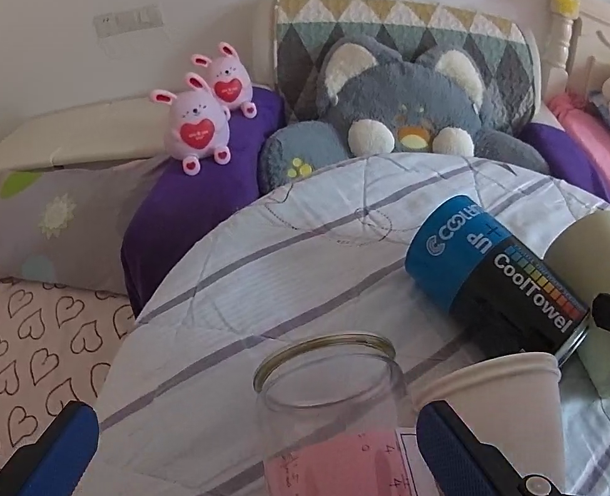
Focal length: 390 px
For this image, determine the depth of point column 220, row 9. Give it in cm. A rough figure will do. About 100 cm from the camera.
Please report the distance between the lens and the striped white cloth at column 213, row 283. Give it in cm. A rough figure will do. Roughly 26 cm from the viewpoint.
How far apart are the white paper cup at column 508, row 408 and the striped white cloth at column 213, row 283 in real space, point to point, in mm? Roughly 198 mm.
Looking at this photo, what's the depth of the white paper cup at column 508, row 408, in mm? Maybe 125 mm.
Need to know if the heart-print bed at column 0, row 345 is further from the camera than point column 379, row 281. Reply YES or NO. YES
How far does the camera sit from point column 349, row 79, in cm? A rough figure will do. It's roughly 80 cm from the lens.
